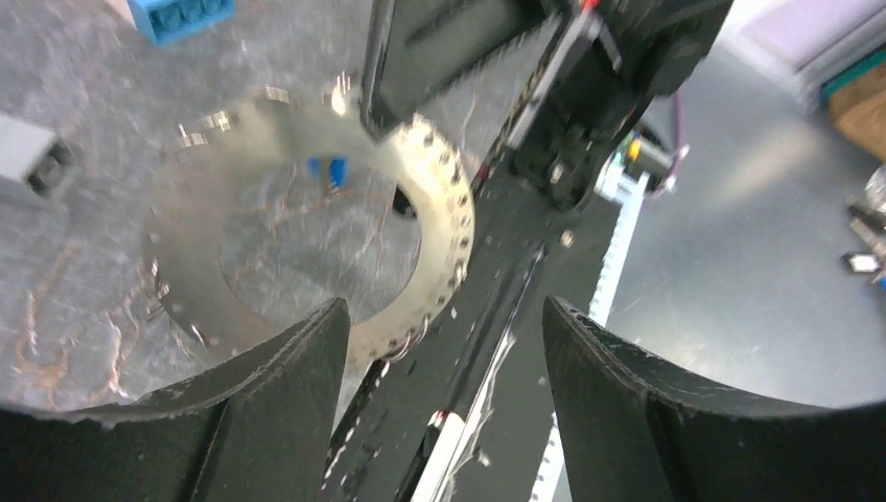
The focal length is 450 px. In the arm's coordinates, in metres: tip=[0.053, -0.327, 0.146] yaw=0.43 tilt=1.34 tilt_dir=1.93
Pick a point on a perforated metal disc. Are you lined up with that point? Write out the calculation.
Perforated metal disc: pixel (278, 130)
Going straight down, the gripper lands at: (375, 379)
Gap right in the picture ≈ -0.063 m
Gap up in the picture ≈ 0.066 m
Picture right, in the arm's axes = (cos(yaw), sin(yaw)) = (cos(0.43), sin(0.43)) = (0.909, 0.417)
Picture up, in the arm's axes = (-sin(yaw), cos(yaw)) = (-0.417, 0.909)
Move = gap right × picture right + gap up × picture up = -0.063 × (0.909, 0.417) + 0.066 × (-0.417, 0.909) = (-0.085, 0.034) m
Target = tip + move = (0.053, -0.327) + (-0.085, 0.034) = (-0.032, -0.293) m
Distance to move = √((-0.085)² + 0.034²) = 0.092 m
Lined up (within 0.02 m)? 0.092 ≥ 0.02, so no
